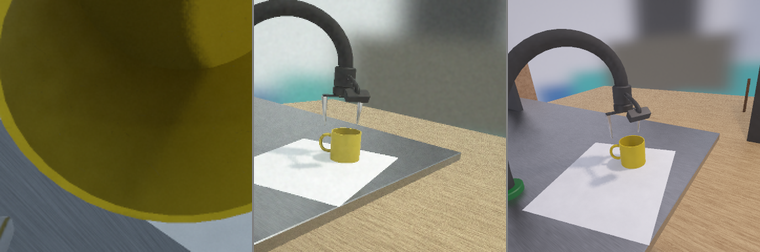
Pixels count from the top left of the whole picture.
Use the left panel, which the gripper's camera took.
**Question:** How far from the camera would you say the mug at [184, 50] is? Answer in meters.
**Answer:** 0.21 meters.

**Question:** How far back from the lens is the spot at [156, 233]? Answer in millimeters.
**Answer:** About 282 millimeters from the camera.

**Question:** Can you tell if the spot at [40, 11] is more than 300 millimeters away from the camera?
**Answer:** no

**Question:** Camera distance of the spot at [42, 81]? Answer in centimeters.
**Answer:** Looks like 16 centimeters.

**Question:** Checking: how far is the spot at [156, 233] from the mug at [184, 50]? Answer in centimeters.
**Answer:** It comes to 11 centimeters.

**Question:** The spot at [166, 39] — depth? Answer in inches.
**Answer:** The spot at [166, 39] sits about 8 inches away.

